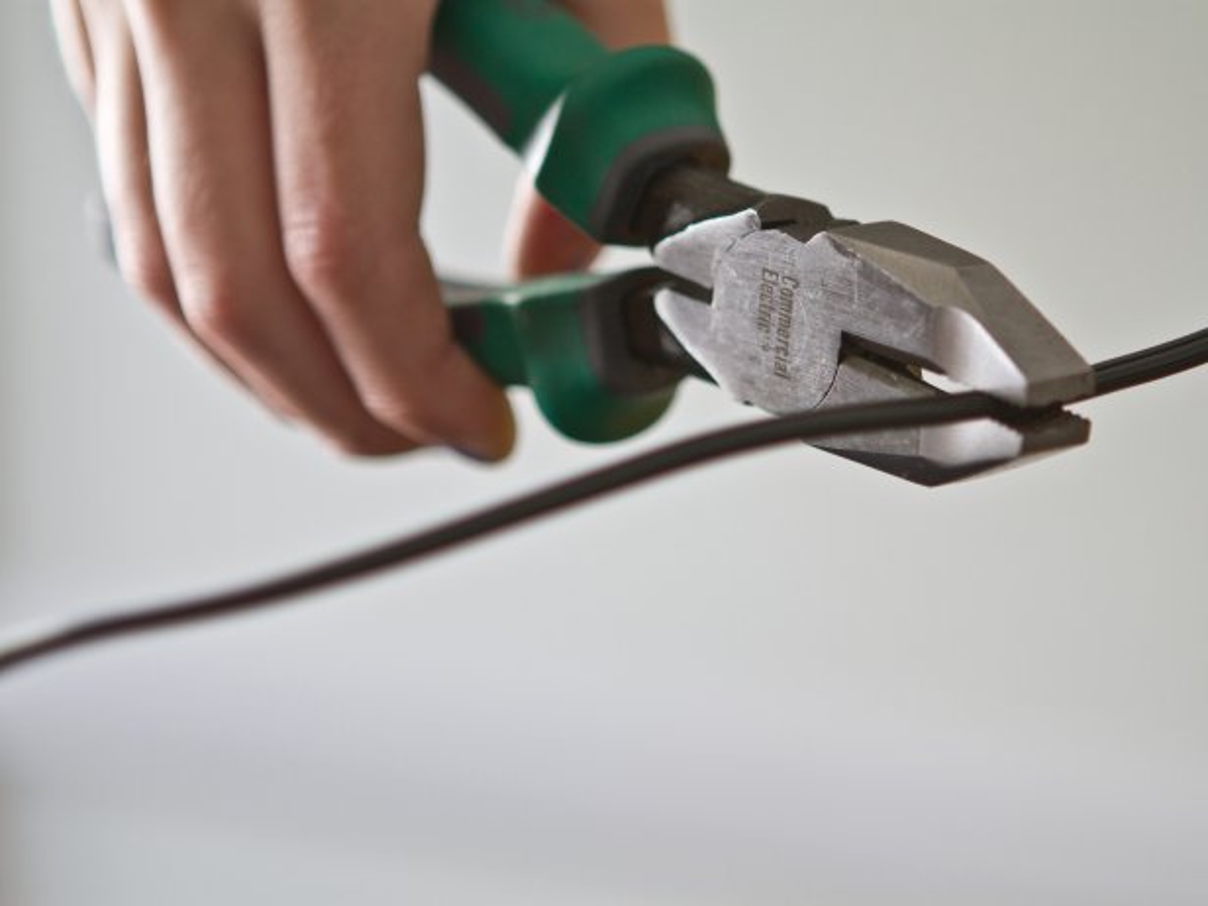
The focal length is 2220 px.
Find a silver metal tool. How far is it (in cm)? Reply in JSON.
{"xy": [871, 332], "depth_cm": 35.8}
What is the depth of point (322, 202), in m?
0.44
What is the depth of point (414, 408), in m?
0.48
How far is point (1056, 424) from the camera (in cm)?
33.0
